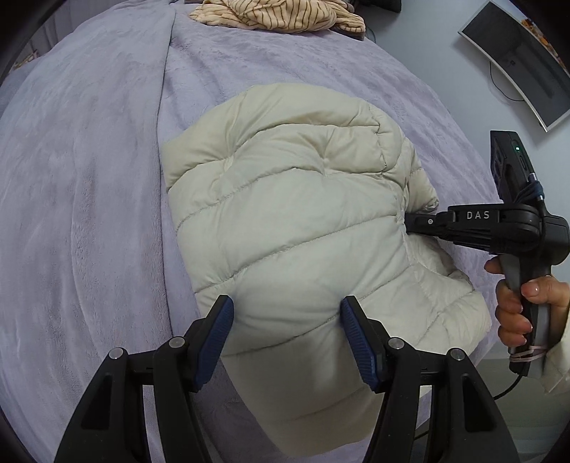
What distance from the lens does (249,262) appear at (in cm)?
10.8

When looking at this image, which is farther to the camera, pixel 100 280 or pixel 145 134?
pixel 145 134

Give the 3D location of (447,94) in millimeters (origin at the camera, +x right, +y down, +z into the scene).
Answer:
(935, -868, 790)

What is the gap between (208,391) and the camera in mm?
142

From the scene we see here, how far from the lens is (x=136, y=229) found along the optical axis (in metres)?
0.167

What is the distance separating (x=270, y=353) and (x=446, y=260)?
21.7 centimetres

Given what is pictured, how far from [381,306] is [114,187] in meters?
0.254

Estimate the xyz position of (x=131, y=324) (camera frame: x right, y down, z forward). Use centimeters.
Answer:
(-12.4, 6.6, 13.5)

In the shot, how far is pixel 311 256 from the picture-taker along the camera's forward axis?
0.106 m

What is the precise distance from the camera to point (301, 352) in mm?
96

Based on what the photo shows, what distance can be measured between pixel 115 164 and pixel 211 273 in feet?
0.618

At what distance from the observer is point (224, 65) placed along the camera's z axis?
0.262 metres

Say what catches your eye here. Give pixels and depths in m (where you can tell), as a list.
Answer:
- cream quilted puffer jacket (295, 221): 0.111 m
- lavender plush bedspread (89, 213)
- striped tan garment (278, 15)

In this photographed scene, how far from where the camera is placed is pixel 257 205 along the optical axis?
0.373 feet

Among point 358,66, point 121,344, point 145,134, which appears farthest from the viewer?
point 358,66

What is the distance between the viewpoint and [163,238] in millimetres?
174

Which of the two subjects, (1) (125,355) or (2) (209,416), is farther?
(2) (209,416)

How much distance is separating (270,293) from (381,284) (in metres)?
0.061
